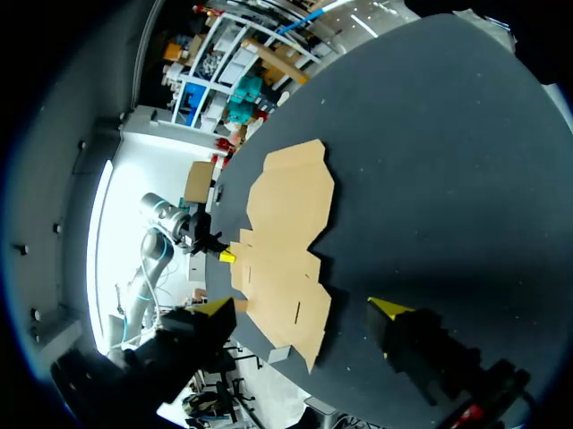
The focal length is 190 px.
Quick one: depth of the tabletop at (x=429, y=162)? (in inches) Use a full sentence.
From the lens, the tabletop at (x=429, y=162) is about 6.4 inches away.
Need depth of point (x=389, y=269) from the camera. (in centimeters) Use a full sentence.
Point (x=389, y=269) has a depth from the camera of 18.9 centimeters.
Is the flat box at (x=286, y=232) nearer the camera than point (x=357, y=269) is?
No
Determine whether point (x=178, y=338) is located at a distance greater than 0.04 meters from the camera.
Yes
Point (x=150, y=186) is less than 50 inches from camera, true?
No
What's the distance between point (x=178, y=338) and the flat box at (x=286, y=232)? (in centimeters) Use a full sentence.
The 3D distance between point (x=178, y=338) and the flat box at (x=286, y=232) comes to 29.2 centimeters.
